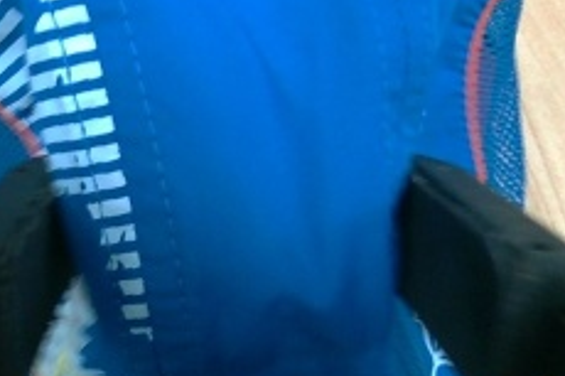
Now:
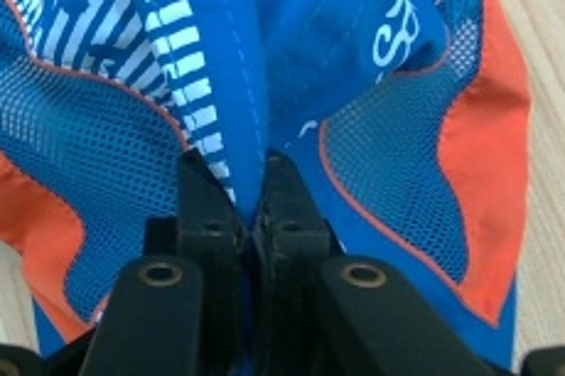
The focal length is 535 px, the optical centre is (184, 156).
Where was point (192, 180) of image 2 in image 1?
moved
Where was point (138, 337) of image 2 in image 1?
on the gripper
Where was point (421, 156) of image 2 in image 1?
hidden
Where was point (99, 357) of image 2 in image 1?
on the gripper
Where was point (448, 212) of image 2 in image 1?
hidden
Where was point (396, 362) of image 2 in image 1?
on the gripper
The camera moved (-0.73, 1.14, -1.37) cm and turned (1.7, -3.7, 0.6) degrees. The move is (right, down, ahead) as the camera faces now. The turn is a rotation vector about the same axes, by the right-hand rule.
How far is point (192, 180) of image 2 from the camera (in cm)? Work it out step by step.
Match in image 1: it moved, so can't triangulate
Estimated depth ≈ 9.4 cm
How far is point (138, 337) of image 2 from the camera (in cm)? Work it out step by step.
Match in image 1: it moves with the camera, so can't triangulate
Estimated depth ≈ 6.0 cm
